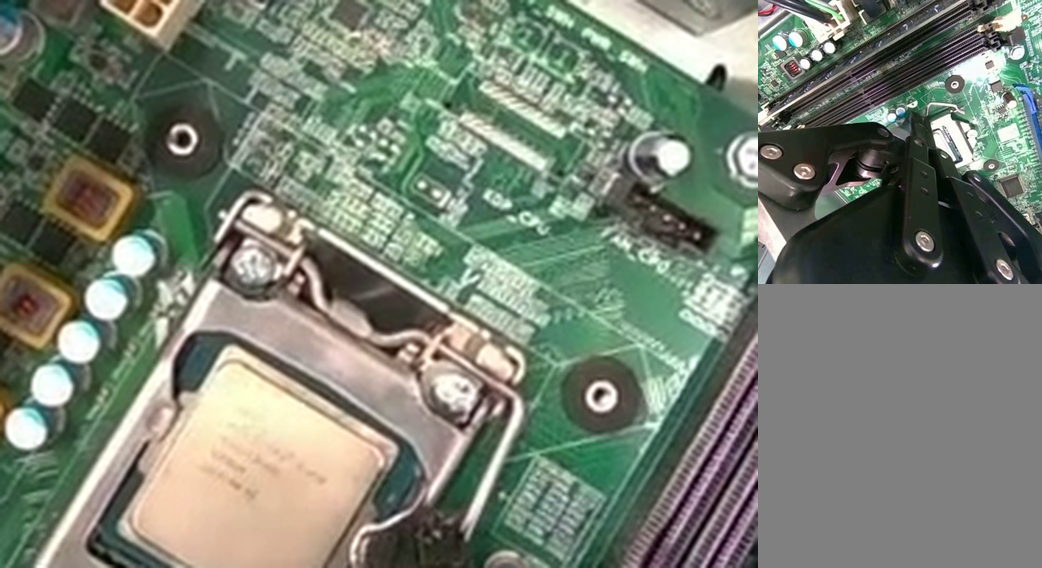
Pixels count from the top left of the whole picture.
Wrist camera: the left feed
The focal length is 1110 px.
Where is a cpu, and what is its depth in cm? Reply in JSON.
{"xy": [261, 487], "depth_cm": 16.5}
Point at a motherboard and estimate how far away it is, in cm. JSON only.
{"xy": [518, 138], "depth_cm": 17.5}
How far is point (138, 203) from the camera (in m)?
0.17
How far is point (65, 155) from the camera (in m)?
0.17
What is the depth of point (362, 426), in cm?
16.7
